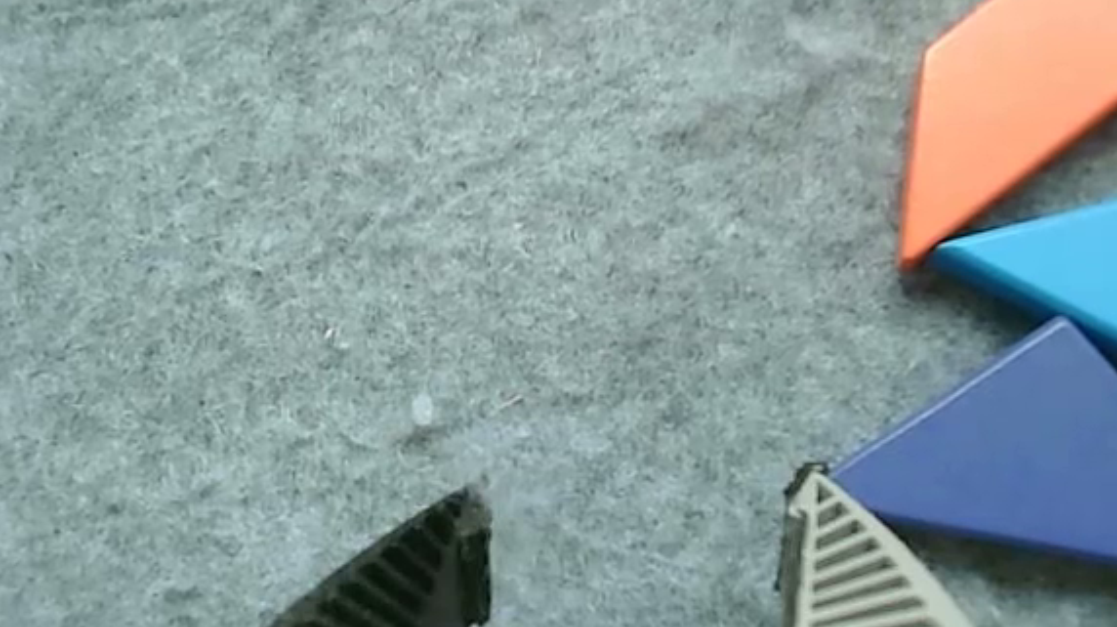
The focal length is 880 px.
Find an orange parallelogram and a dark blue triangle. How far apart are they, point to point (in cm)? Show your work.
Orange parallelogram: pixel (1067, 43), depth ≈ 13.6 cm
Dark blue triangle: pixel (1039, 454), depth ≈ 12.5 cm
Difference in the image plane ≈ 6.3 cm
Depth difference = 13.6 − 12.5 = 1.1 cm
Total distance = √(difference in the image plane² + depth difference²) = √(6.3² + 1.1²) = 6.4 cm
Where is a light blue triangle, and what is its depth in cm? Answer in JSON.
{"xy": [1088, 264], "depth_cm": 12.9}
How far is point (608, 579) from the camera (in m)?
0.15
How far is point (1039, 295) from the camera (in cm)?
13.1
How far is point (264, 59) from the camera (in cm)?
18.3
